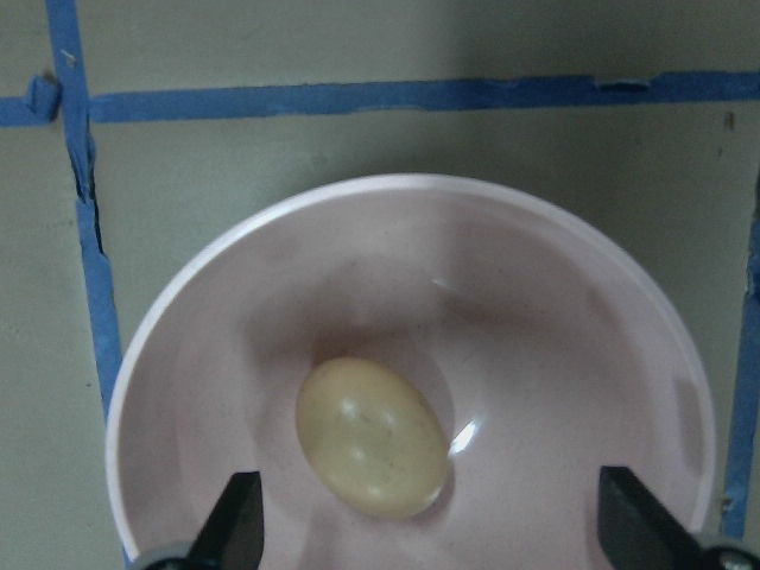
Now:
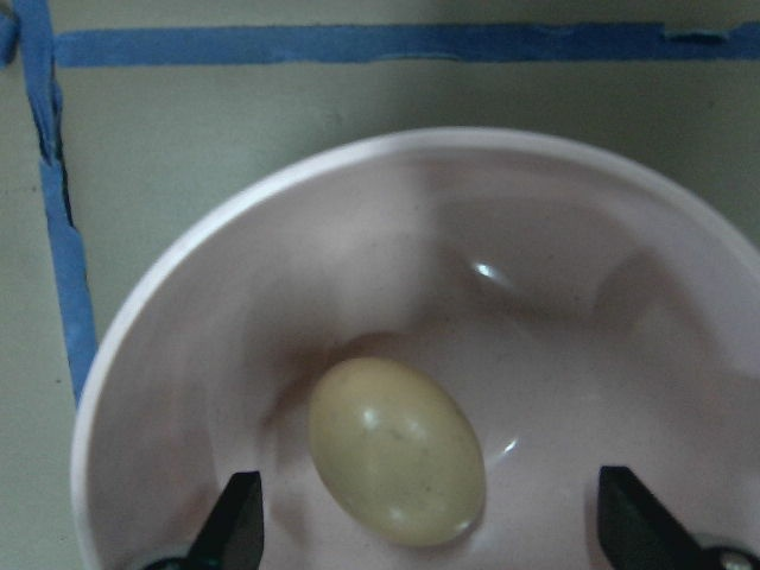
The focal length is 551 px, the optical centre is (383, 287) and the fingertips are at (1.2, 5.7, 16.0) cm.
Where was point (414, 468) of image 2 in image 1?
[388, 451]
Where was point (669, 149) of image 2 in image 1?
[602, 177]
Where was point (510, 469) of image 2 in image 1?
[472, 452]
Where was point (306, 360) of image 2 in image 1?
[296, 361]
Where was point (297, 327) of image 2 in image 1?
[288, 333]
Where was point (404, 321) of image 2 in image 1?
[380, 327]
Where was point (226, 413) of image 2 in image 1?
[229, 407]
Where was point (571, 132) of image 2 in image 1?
[520, 166]
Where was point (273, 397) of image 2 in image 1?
[268, 393]
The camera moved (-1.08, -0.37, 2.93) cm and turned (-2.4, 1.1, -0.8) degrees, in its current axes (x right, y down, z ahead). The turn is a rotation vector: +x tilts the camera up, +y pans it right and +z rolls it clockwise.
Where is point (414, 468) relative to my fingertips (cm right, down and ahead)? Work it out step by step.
In image 1: (388, 451)
Lens distortion: small
Without the rotation = (388, 451) rotated by (2.4, -1.1, 0.8) degrees = (375, 426)
Disparity in y = 426 - 468 = -42 px
Pixels from centre = 426 - 287 = 139 px
Depth = (focal length · move down - pixels from centre · move ahead) / disparity = (551 · (-0.37) - 139 · 2.93) / (-42) = (-203.87 - 407.27) / (-42) = -611.14 / (-42) = 14.6 cm
Right of the camera = (x - centre x) · depth / focal length = (414 - 383) · 14.6 / 551 = 0.8 cm
Down from the camera = (y - centre y) · depth / focal length = (468 - 287) · 14.6 / 551 = 4.8 cm
Offset = (right, down, depth) - fingertips = (0.8, 4.8, 14.6) - (1.2, 5.7, 16.0) = (-0.4, -0.9, -1.4) cm
Between the fingers? maybe
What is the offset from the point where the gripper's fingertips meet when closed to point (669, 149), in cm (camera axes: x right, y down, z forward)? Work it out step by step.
In image 1: (602, 177)
Lens distortion: small
Without the rotation = (602, 177) rotated by (2.4, -1.1, 0.8) degrees = (593, 157)
Disparity in x = 593 - 669 = -76 px
Pixels from centre = 593 - 383 = 210 px
Depth = (focal length · move right - pixels from centre · move ahead) / disparity = (551 · (-1.08) - 210 · 2.93) / (-76) = (-595.08 - 615.3) / (-76) = -1210.38 / (-76) = 15.9 cm
Right of the camera = (x - centre x) · depth / focal length = (669 - 383) · 15.9 / 551 = 8.3 cm
Down from the camera = (y - centre y) · depth / focal length = (149 - 287) · 15.9 / 551 = -4.0 cm
Offset = (right, down, depth) - fingertips = (8.3, -4.0, 15.9) - (1.2, 5.7, 16.0) = (7.1, -9.7, -0.1) cm
Between the fingers? no
